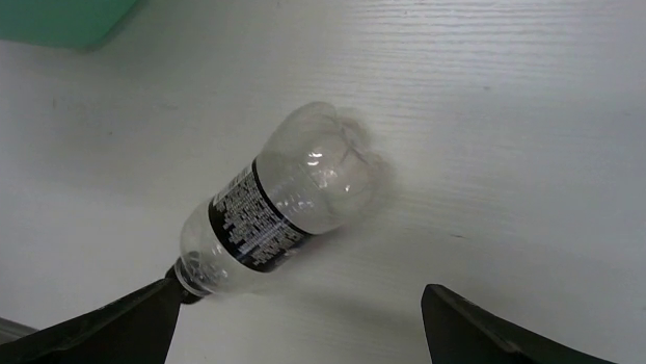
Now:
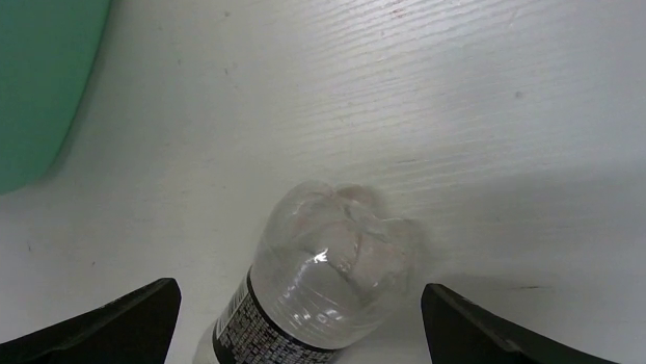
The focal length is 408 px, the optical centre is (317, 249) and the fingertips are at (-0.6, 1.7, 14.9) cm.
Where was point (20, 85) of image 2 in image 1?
out of view
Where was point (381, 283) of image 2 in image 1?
[352, 189]
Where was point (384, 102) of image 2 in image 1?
[392, 65]
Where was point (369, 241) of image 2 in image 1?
[351, 157]
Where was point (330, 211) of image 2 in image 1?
[331, 127]
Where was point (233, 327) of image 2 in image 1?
[230, 196]
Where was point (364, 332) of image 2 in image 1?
[330, 226]
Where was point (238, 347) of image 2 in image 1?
[230, 212]
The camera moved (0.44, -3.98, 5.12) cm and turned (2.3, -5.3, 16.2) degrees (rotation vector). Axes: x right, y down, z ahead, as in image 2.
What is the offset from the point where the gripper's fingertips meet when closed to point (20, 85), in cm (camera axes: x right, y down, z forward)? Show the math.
Same point in image 1: out of view, so can't triangulate
Estimated depth ≈ 17.2 cm
Right of the camera ≈ -12.7 cm
Down from the camera ≈ -7.0 cm
From the fingertips = (right, down, depth) − fingertips = (-12.7, -7.0, 17.2) − (-0.6, 1.7, 14.9) = (-12.1, -8.7, 2.3) cm
Is that point where the fingertips would close? no
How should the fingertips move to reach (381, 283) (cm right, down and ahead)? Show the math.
Same point in image 1: (352, 189)
Lens distortion: small
Without the rotation = (352, 189) rotated by (-2.3, 5.3, -16.2) degrees = (374, 192)
Parallax in y = 192 − 283 = -91 px
Pixels from centre = 192 − 249 = -57 px
Depth = (focal length × move down − pixels from centre × move ahead) ÷ parallax = (408 × (-3.98) − (-57) × 5.12) ÷ (-91) = (-1623.84 − (-291.84)) ÷ (-91) = -1332 ÷ (-91) = 14.6 cm
Right of the camera = (x − centre x) × depth ÷ focal length = (381 − 317) × 14.6 ÷ 408 = 2.3 cm
Down from the camera = (y − centre y) × depth ÷ focal length = (283 − 249) × 14.6 ÷ 408 = 1.2 cm
From the fingertips = (right, down, depth) − fingertips = (2.3, 1.2, 14.6) − (-0.6, 1.7, 14.9) = (2.9, -0.5, -0.3) cm
Is that point where the fingertips would close? maybe
